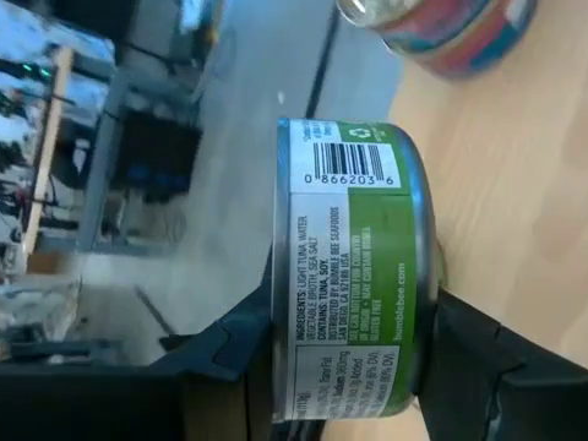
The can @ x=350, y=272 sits 3 inches from the camera.
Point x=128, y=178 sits 98 inches from the camera.
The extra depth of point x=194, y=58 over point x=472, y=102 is 97 inches.
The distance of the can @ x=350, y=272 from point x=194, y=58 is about 115 inches.
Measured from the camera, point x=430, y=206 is 3 inches away.
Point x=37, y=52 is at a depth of 108 inches.
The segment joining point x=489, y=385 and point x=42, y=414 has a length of 2 inches.
